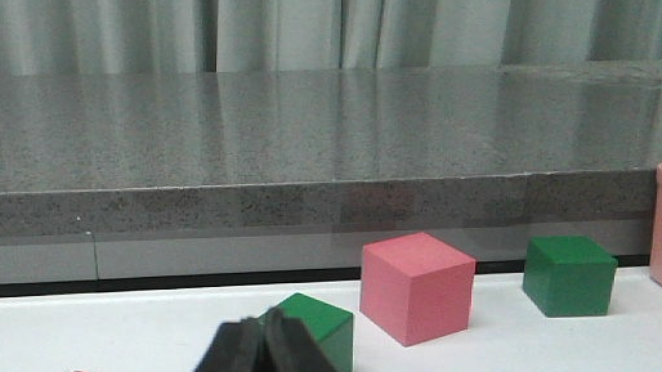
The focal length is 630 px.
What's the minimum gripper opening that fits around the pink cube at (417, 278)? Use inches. 3.3
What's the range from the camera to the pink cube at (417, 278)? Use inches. 17.7
